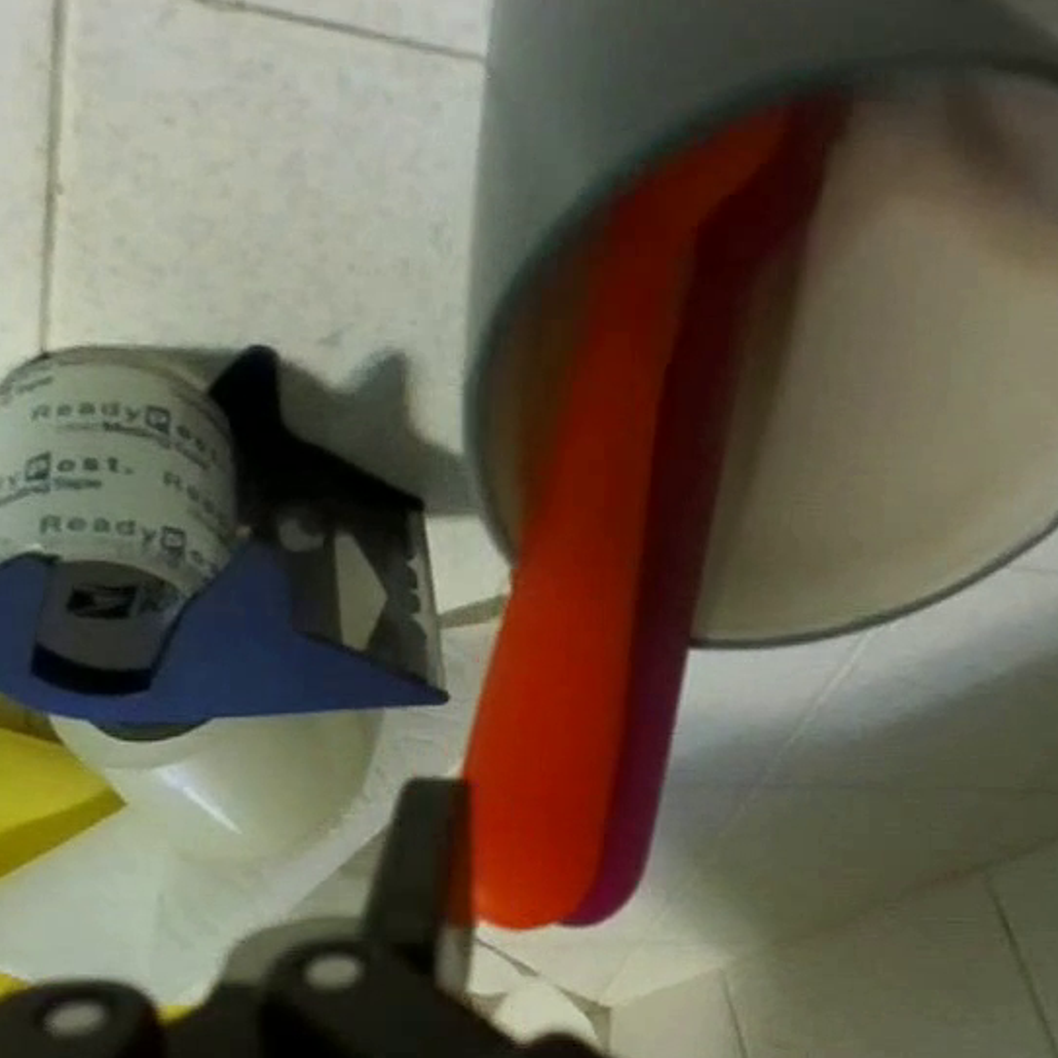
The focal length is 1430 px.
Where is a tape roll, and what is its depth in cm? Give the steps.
Location: (100, 495)
Endpoints: (77, 714), (124, 349)
Apparent span = √((124 − 77)² + (714 − 349)²) = 368 px
True span ≈ 7.1 cm
Distance = focal length × true span / apparent span = 1430 × 7.1 / 368 = 27.6 cm
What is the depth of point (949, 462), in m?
0.220
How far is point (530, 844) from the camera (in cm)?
18.8
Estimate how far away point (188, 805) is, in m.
0.314
